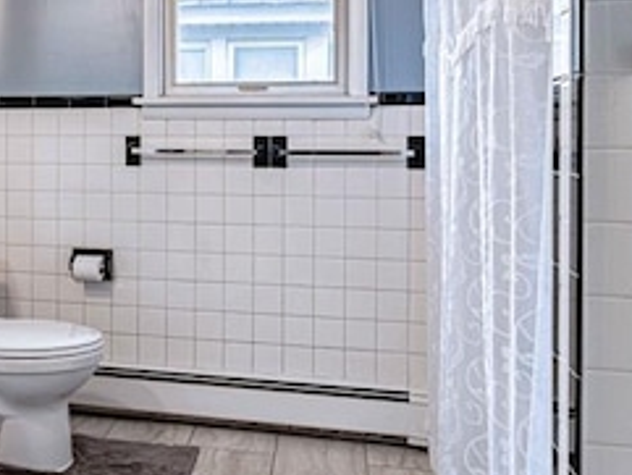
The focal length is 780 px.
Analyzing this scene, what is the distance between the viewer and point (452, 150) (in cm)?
218

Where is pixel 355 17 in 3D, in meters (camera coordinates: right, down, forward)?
(0.13, -0.79, 2.85)

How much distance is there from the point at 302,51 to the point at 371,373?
119 cm

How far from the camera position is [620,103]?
1221mm

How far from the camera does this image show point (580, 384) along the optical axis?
1270 mm

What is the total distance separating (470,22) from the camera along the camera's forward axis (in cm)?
192

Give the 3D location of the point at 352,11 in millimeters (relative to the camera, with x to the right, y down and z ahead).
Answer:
(118, -809, 2850)

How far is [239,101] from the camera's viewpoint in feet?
9.35

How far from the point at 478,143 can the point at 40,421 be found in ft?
5.09

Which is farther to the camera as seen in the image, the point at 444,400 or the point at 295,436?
the point at 295,436

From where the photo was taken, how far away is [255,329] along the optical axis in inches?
117

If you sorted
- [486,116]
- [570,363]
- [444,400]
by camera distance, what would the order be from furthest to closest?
[444,400] > [486,116] > [570,363]

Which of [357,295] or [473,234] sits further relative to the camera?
[357,295]

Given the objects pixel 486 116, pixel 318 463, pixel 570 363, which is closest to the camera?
pixel 570 363

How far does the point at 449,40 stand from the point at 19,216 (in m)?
1.71

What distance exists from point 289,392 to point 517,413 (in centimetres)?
140

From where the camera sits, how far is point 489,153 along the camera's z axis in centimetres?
178

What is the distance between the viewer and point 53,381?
2.32m

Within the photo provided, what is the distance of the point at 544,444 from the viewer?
1.53 metres

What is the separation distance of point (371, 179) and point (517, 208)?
127cm

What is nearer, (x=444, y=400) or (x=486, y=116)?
(x=486, y=116)

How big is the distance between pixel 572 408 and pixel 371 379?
1699 mm

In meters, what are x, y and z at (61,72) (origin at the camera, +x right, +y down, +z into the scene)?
(-0.98, -0.64, 2.86)
